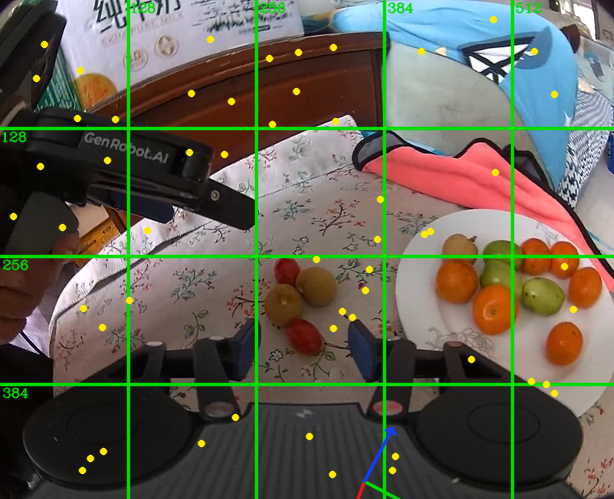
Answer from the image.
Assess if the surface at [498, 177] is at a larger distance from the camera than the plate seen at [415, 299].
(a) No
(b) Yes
b
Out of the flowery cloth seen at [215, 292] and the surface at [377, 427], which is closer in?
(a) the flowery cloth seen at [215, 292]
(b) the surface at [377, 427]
b
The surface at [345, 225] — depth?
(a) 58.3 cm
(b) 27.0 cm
b
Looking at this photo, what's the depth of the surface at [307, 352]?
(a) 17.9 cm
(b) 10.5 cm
a
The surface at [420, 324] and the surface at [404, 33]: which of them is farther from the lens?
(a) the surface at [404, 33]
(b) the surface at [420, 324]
a
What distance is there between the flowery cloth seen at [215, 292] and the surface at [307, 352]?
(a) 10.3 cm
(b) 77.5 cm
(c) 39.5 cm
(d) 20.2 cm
a
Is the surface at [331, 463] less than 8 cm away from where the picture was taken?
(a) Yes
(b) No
a
